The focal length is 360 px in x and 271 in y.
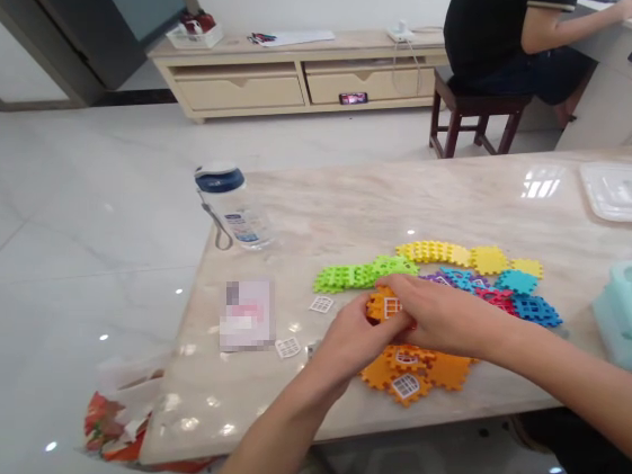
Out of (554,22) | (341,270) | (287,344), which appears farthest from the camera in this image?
(554,22)

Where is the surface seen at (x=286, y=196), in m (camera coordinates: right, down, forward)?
(-0.059, -0.122, 0.829)

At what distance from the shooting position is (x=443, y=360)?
0.46 metres

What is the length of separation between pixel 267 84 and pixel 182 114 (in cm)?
53.9

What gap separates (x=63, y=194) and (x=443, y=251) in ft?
5.54

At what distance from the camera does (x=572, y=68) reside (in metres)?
1.09

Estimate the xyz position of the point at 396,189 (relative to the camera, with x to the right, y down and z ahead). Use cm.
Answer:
(18.2, -14.3, 78.5)

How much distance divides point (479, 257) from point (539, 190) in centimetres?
29.4

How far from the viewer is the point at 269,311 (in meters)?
0.61

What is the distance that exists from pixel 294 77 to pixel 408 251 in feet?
5.14

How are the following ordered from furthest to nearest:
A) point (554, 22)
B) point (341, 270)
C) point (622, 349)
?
point (554, 22) > point (341, 270) > point (622, 349)

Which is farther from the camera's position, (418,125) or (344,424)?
(418,125)

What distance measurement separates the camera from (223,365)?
548mm

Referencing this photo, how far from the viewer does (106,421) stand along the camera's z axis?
29.46 inches

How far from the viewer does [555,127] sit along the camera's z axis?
1400 millimetres

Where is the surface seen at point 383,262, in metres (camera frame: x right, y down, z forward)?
(0.113, 0.056, 0.583)

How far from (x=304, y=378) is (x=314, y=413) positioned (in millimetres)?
37

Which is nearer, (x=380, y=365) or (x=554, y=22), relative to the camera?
(x=380, y=365)

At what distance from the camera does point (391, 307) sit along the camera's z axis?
38.1cm

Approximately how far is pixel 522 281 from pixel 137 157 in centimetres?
178.5

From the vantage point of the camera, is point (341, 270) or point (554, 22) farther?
point (554, 22)

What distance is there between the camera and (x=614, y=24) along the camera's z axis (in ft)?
2.55

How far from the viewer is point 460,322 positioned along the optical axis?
30.0 cm
